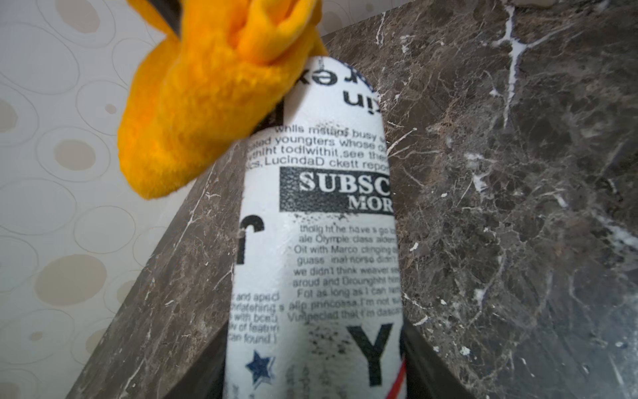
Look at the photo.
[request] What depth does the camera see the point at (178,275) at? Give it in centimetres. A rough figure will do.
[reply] Roughly 43 cm.
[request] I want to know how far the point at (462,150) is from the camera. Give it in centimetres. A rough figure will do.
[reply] That's 23 cm.
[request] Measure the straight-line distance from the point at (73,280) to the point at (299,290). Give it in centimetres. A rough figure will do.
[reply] Around 67 cm, point to point.
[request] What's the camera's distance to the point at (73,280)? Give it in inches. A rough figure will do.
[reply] The depth is 19 in.
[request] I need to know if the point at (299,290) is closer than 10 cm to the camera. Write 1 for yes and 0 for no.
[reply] 1
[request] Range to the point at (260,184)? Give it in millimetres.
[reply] 81 mm from the camera.
